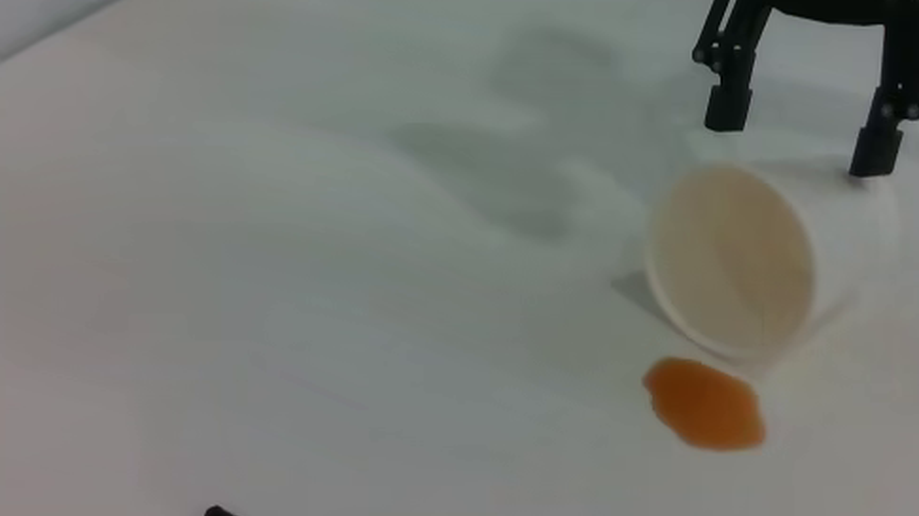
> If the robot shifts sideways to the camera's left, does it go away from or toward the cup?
away from
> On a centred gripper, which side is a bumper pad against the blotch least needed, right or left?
left
